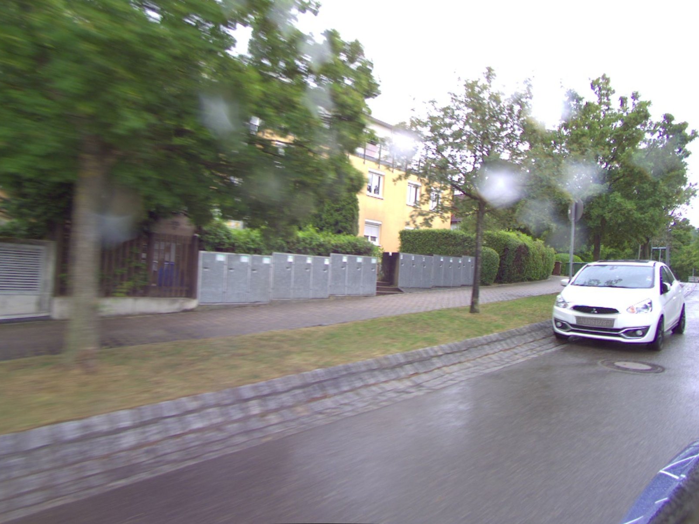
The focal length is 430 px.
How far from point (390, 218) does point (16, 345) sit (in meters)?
20.7

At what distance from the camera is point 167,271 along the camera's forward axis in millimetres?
9687

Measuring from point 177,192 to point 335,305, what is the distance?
666 cm

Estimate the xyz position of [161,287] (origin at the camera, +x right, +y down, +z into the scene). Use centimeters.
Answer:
(-427, 56, 963)

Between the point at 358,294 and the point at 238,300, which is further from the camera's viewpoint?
the point at 358,294

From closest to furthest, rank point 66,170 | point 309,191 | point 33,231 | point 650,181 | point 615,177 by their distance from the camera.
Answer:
point 66,170
point 309,191
point 33,231
point 650,181
point 615,177

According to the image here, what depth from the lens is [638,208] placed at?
12.3 m

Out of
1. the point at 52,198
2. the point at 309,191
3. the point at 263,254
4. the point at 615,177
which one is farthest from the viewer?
the point at 615,177

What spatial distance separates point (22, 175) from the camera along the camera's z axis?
3.48 m

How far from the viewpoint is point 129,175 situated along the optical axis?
4.09 metres

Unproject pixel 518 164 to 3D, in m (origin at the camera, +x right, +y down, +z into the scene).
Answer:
(3.29, -1.83, 8.64)

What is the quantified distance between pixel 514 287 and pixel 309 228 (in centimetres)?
1049

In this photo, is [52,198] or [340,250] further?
[340,250]

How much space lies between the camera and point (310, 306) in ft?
36.4

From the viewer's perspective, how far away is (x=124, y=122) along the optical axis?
126 inches

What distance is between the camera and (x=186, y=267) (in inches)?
403

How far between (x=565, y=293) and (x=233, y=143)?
683 centimetres

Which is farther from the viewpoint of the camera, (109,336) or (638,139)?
(638,139)

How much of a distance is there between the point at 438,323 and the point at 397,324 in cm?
79

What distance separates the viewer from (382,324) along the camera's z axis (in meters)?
7.95

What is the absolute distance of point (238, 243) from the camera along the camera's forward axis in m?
10.7

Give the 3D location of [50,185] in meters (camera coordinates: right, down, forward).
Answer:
(-3.06, -0.75, 4.27)

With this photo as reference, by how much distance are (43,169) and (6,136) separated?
77 centimetres
